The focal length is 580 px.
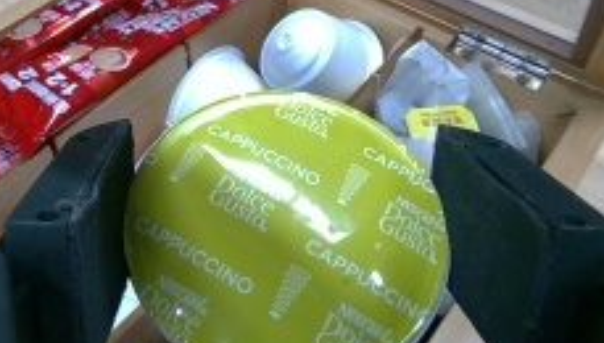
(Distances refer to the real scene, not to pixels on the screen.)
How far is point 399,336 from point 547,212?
0.024 metres

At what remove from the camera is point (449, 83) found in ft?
0.783

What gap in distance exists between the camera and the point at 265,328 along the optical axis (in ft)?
0.243

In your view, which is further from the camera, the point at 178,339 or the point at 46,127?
the point at 46,127

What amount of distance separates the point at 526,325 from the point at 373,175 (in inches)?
1.09

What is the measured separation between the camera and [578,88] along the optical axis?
0.223 metres

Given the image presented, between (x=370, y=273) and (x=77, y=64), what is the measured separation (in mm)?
171

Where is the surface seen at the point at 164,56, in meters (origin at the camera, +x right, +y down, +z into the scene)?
(-0.056, -0.047, 0.226)

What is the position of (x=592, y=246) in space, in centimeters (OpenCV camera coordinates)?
(3.4, 0.9, 7.2)

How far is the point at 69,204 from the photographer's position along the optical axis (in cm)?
6.8

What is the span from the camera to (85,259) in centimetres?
6.8

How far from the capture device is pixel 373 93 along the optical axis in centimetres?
23.2

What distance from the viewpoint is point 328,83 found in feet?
0.763

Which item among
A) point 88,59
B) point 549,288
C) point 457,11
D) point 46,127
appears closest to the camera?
point 549,288

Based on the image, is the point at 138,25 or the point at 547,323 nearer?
the point at 547,323

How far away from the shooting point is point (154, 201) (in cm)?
8.2

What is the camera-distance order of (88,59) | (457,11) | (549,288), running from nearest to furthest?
(549,288), (88,59), (457,11)

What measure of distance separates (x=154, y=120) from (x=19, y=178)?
0.207 feet

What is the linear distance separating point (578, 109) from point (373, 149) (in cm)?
16.4

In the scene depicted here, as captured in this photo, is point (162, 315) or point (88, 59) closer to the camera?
point (162, 315)

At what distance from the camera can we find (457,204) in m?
0.093

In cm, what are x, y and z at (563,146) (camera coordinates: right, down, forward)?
(9.0, -0.9, 21.0)

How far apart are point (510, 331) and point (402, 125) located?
0.158m
